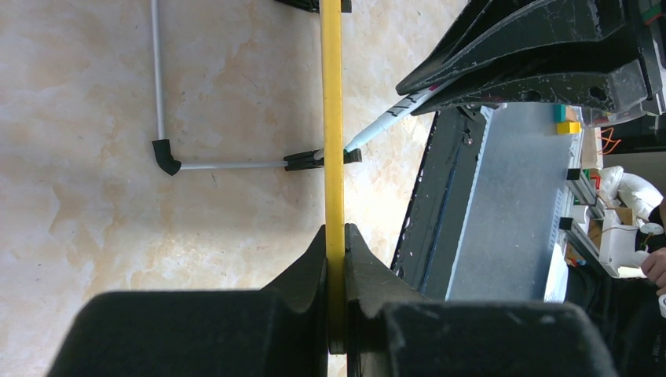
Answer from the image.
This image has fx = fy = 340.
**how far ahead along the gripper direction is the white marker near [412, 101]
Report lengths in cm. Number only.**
10.1

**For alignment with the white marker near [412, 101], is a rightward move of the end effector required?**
Yes.

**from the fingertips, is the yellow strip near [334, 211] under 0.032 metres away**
No.

